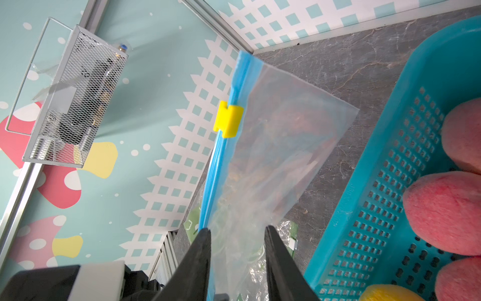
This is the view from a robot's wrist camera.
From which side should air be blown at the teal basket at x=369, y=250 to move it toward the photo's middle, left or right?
right
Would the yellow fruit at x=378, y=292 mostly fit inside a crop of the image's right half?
yes
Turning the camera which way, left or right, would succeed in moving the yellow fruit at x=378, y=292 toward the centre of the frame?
right
